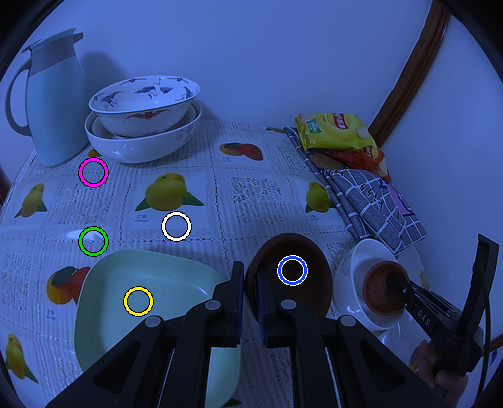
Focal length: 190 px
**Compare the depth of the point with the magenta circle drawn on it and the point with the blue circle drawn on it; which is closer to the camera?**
point with the blue circle drawn on it

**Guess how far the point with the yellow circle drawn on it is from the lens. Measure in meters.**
0.149

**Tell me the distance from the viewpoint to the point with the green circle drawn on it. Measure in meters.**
0.170

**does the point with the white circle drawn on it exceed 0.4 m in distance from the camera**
No

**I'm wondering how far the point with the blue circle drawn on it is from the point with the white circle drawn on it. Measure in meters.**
0.144

